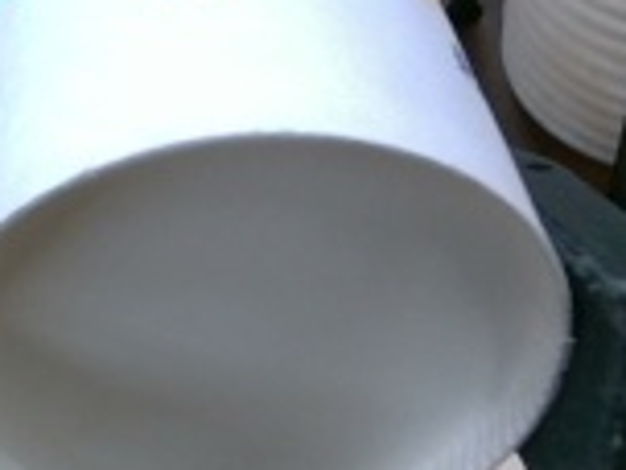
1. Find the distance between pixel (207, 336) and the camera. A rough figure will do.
roughly 6 centimetres
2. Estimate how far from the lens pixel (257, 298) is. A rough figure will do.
roughly 6 centimetres
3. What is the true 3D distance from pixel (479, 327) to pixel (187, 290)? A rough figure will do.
roughly 2 centimetres
